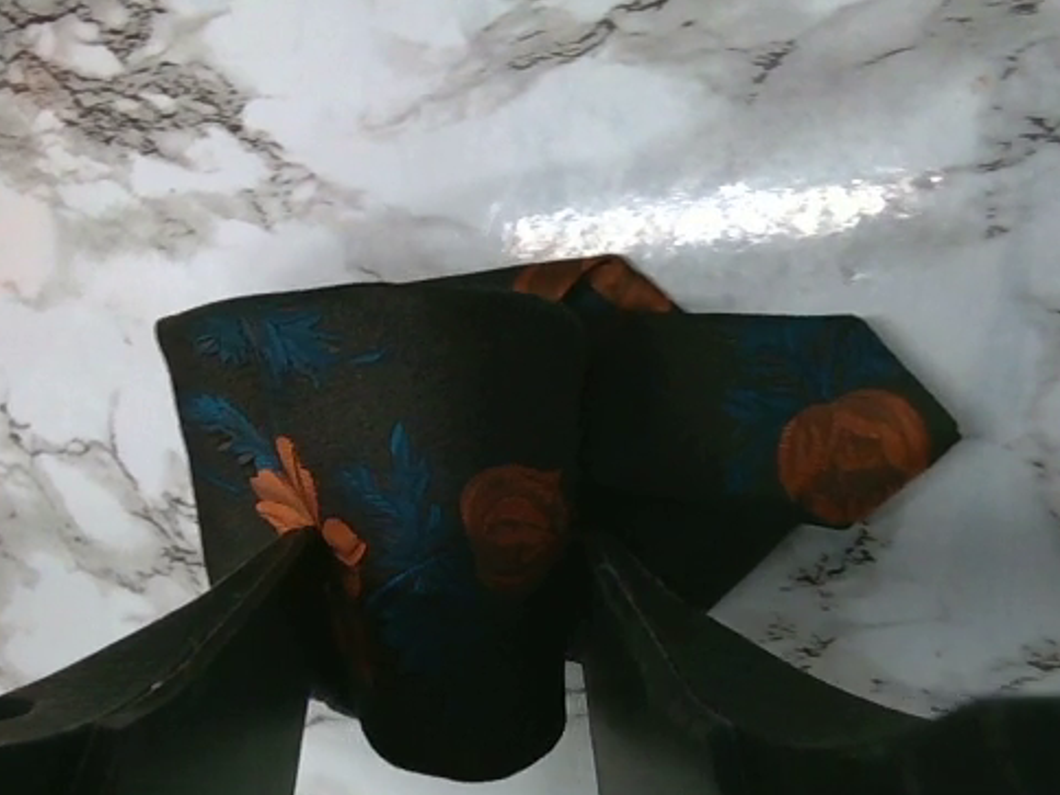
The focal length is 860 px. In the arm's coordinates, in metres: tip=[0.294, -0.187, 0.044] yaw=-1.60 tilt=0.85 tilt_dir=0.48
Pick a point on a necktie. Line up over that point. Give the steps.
Necktie: pixel (454, 428)
Going straight down, the gripper lands at: (444, 552)
Gap right in the image ≈ 0.011 m
Gap up in the image ≈ 0.024 m
Image right, in the arm's axes = (cos(yaw), sin(yaw)) = (cos(-1.60), sin(-1.60)) = (-0.029, -1.000)
Image up, in the arm's axes = (-sin(yaw), cos(yaw)) = (1.000, -0.029)
Move = gap right * image right + gap up * image up = 0.011 * (-0.029, -1.000) + 0.024 * (1.000, -0.029) = (0.024, -0.012) m
Target = tip + move = (0.294, -0.187) + (0.024, -0.012) = (0.318, -0.199) m
Distance to move = sqrt(0.024^2 + (-0.012)^2) = 0.027 m
Lined up before moving (within 0.02 m)? 0.027 >= 0.02, so no
